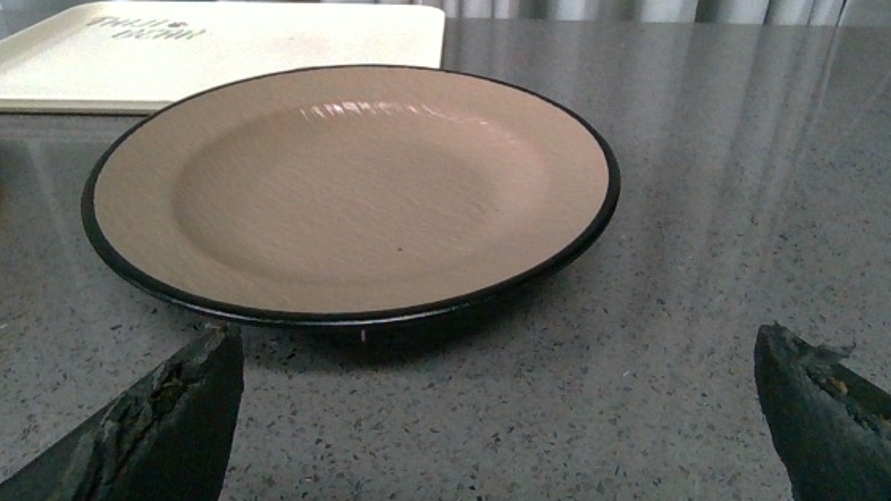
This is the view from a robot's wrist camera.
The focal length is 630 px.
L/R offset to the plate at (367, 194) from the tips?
4.1 centimetres to the left
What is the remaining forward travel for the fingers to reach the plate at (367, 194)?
19.7 centimetres
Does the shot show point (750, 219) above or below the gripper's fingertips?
above
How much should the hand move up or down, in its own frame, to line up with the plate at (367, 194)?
8.4 centimetres down
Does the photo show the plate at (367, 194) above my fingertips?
yes
